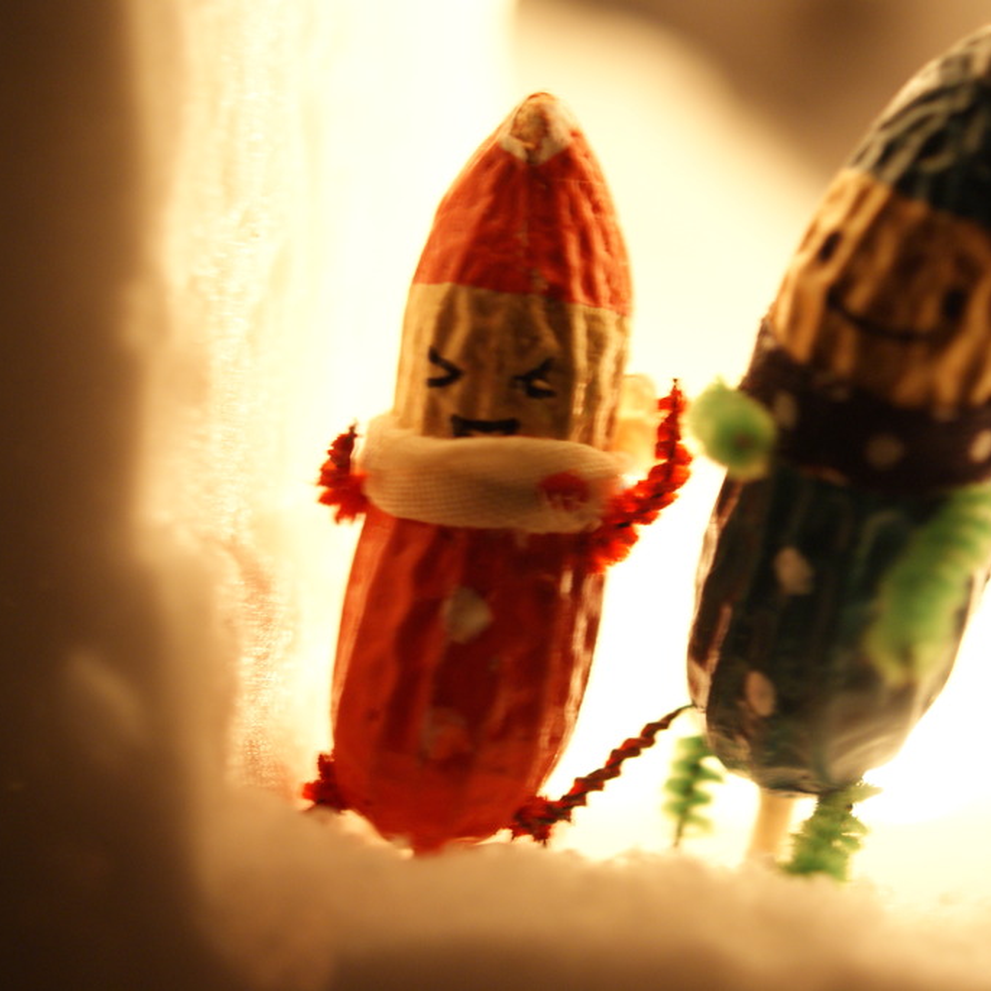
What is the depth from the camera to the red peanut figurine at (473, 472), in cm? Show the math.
Edges: (526, 97), (492, 836)
True size across the line of sight ≈ 5.0 cm
Apparent size = √((526 - 492)² + (836 - 97)²) = 740 px
Focal length ≈ 1850 px
Distance from the camera = focal length · true size / apparent size = 1850 · 5.0 / 740 = 12.5 cm
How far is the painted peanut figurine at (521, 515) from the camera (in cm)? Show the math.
Edges: (526, 96), (482, 841)
True size across the line of sight ≈ 5.0 cm
Apparent size = √((526 - 482)² + (841 - 96)²) = 746 px
Distance from the camera = focal length · true size / apparent size = 1850 · 5.0 / 746 = 12.4 cm
